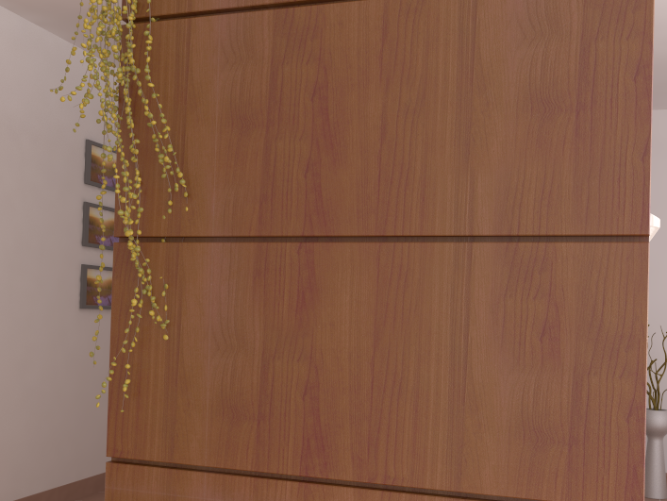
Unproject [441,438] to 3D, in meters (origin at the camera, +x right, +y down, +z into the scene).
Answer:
(0.17, 0.29, 1.31)

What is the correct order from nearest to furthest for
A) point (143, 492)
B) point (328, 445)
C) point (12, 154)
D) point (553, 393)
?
1. point (553, 393)
2. point (328, 445)
3. point (143, 492)
4. point (12, 154)

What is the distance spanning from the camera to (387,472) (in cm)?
133

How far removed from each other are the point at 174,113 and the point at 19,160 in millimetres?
2902

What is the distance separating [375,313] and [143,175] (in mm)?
495

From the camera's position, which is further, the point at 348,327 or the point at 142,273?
the point at 142,273

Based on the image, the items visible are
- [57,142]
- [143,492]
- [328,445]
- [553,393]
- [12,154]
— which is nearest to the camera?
[553,393]

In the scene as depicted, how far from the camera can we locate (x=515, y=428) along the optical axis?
4.20 ft

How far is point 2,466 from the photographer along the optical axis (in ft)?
12.9

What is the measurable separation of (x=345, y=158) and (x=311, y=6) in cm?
27

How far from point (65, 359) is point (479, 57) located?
365 cm

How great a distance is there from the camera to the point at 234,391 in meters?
1.42

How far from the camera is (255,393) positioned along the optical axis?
1.41 metres

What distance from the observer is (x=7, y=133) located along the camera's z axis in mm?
4010

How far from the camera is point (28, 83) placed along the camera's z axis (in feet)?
13.7

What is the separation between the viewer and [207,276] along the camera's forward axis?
145cm

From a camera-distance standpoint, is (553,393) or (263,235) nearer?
(553,393)

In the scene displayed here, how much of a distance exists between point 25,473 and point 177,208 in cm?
316

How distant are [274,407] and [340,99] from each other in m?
0.52

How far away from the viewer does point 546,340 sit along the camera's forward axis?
128 centimetres

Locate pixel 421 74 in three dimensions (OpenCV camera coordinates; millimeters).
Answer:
(140, -282, 1367)

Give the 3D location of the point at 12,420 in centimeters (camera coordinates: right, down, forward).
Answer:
(-159, 84, 402)

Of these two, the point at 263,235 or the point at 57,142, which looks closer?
the point at 263,235
